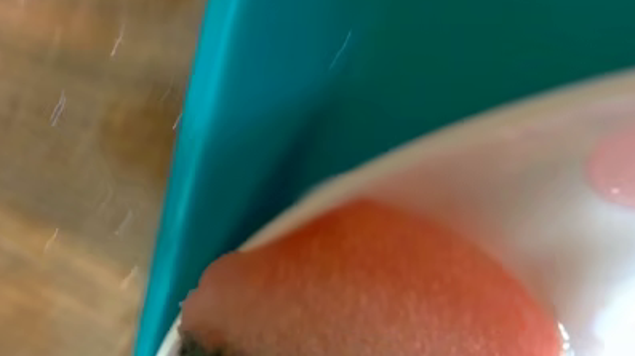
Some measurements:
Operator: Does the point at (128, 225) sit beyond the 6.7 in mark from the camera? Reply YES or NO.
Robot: NO.
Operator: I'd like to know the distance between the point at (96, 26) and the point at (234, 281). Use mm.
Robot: Estimated: 45 mm.
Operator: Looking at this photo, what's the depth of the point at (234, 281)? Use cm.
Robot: That's 6.9 cm.
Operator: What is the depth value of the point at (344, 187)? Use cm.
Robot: I'd estimate 7.3 cm.
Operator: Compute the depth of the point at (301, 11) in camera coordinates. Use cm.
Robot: 7.1 cm.
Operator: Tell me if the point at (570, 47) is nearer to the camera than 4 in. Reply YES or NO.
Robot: YES.
